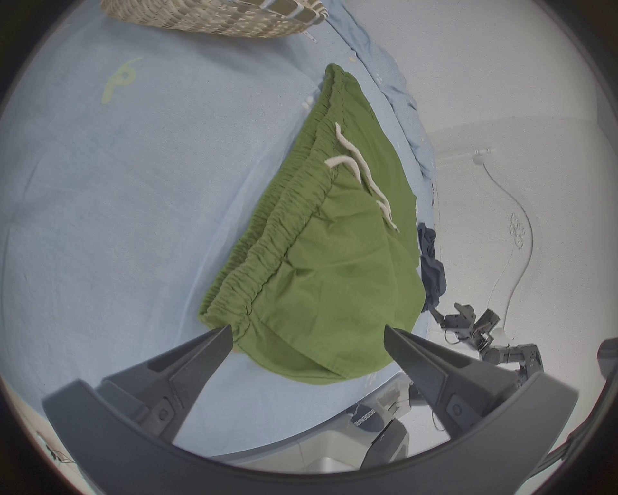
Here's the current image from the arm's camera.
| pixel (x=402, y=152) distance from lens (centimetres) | 48.0 |
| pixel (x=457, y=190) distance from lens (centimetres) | 90.2 |
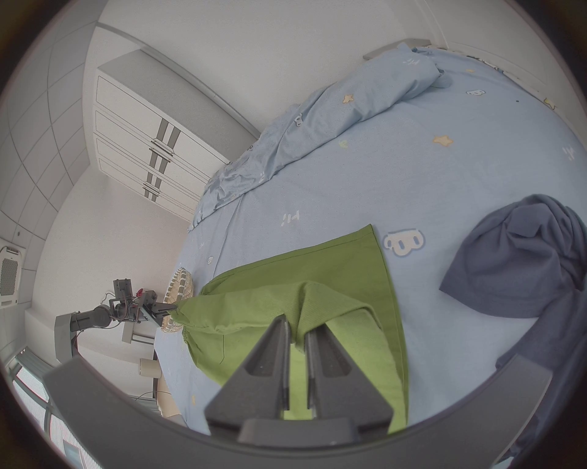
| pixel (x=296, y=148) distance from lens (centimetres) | 44.5 |
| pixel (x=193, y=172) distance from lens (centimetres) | 129.1 |
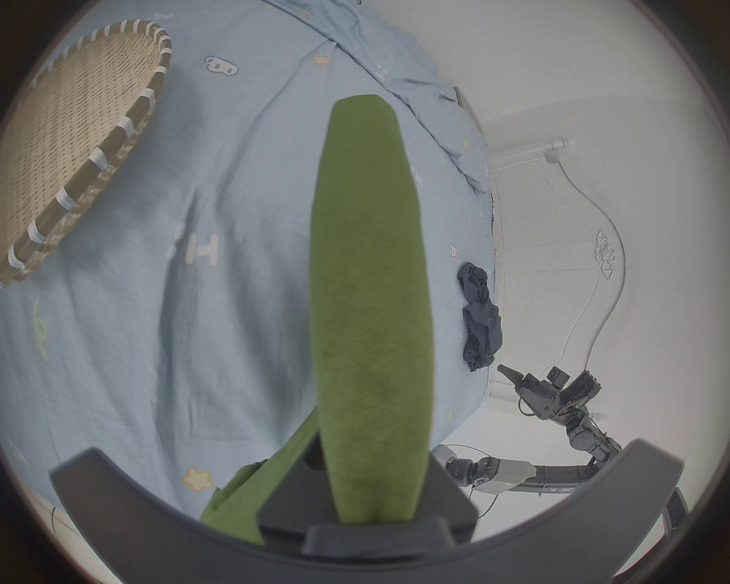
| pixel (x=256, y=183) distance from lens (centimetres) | 17.8 |
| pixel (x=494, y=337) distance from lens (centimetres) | 54.2 |
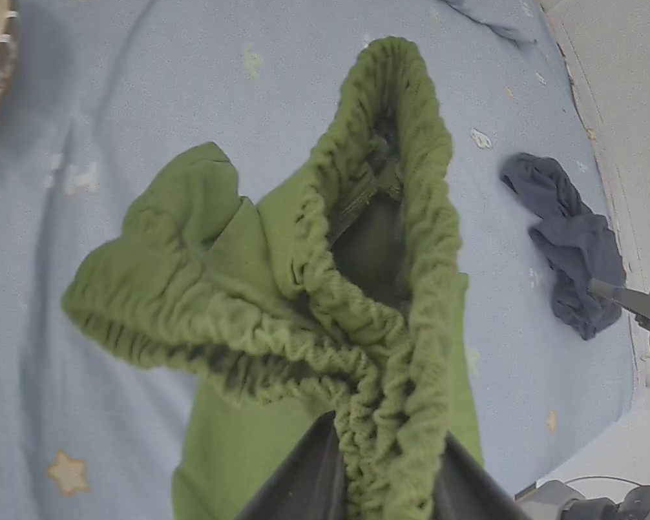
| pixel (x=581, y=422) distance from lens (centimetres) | 46.9 |
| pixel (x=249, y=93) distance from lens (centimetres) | 34.3 |
